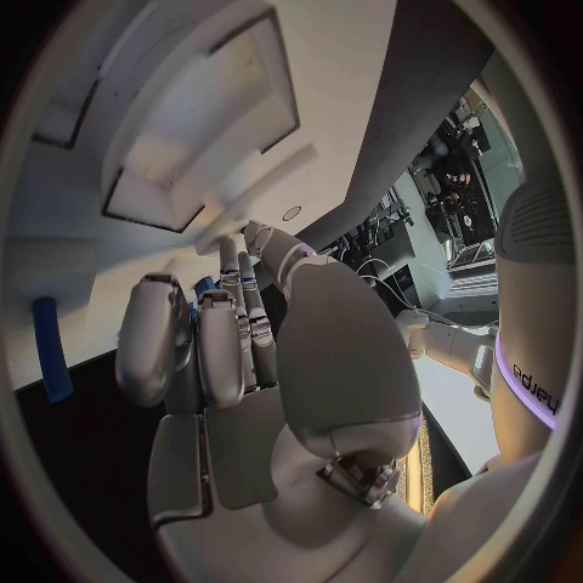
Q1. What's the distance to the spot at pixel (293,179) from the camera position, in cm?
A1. 10.9 centimeters

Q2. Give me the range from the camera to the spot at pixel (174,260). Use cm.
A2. 11.4 centimeters

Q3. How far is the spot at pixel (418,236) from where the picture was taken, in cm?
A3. 217.1 centimeters

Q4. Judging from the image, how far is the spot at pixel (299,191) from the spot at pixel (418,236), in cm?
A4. 307.6 centimeters

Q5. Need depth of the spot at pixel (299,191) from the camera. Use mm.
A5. 133 millimeters

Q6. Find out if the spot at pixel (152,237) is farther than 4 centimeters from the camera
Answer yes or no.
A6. yes

